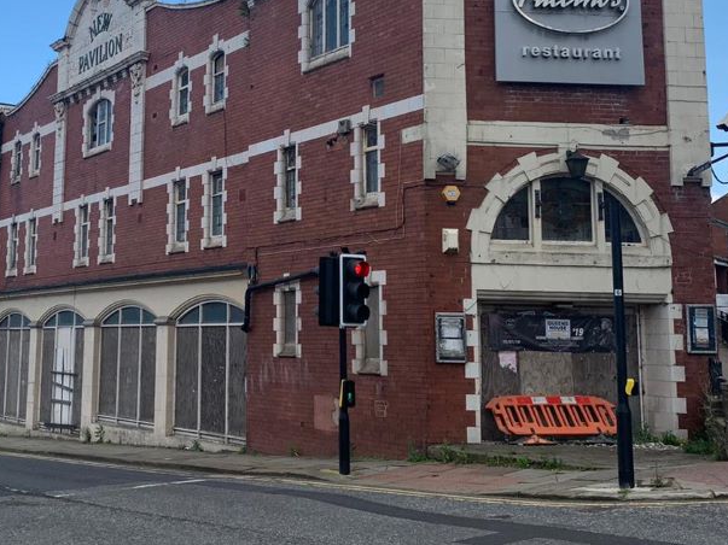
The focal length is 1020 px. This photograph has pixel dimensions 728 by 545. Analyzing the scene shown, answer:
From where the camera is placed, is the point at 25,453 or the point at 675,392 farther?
the point at 25,453

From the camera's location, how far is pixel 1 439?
32.9 metres

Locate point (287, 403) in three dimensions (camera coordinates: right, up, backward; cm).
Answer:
(-171, -291, -2283)

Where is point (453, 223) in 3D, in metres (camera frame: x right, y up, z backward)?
(1.64, 0.92, -19.38)

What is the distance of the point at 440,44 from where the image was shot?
19658 mm

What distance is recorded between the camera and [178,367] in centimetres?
2712

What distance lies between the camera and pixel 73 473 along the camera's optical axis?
19838mm

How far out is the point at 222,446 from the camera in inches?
980

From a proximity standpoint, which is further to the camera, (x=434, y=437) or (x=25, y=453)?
(x=25, y=453)

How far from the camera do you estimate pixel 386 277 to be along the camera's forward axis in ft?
66.1

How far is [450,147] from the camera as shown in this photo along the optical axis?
19406 mm

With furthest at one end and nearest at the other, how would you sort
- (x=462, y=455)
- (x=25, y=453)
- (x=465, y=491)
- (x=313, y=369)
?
(x=25, y=453)
(x=313, y=369)
(x=462, y=455)
(x=465, y=491)

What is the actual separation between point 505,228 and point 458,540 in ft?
32.4

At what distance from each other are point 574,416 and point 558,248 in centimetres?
313

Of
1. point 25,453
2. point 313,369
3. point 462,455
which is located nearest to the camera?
point 462,455

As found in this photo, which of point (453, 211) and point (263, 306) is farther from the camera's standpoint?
point (263, 306)

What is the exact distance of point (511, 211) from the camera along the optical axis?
19759 mm

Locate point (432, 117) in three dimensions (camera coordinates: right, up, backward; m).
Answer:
(1.28, 2.94, -19.48)

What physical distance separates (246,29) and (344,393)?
11546mm

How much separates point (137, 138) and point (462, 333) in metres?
14.5

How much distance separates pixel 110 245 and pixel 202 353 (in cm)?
685

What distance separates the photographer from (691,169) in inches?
789

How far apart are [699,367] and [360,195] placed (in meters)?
7.18
